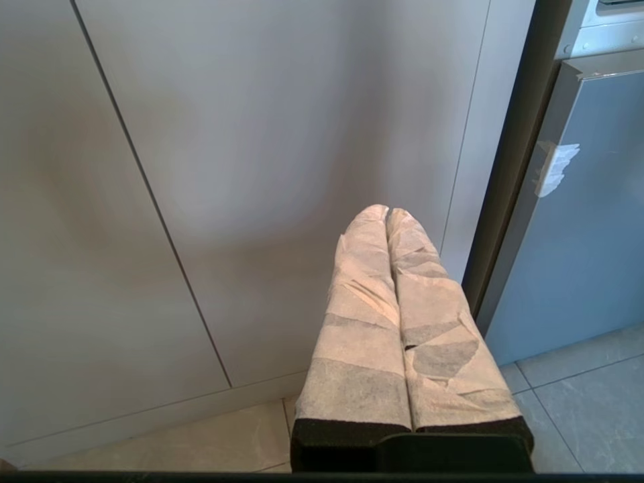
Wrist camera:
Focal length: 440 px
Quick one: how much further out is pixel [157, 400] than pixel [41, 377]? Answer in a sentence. The offset in depth of pixel [157, 400] relative to pixel [41, 377] is 15.3 cm.
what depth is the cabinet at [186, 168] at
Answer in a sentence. From where the picture was taken, the cabinet at [186, 168] is about 58.2 cm away.
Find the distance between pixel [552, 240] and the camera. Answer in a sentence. From where the picture was taken, pixel [552, 240] is about 77.3 cm away.
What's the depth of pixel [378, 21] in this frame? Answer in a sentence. Along the camera's viewing axis, pixel [378, 21] is 51.4 cm out.
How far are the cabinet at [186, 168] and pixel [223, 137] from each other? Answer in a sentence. The vector from the cabinet at [186, 168] to pixel [223, 137] has a length of 6.5 cm.
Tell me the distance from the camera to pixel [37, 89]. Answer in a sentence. Seen from the camera, pixel [37, 89] lies at a depth of 47.4 cm.
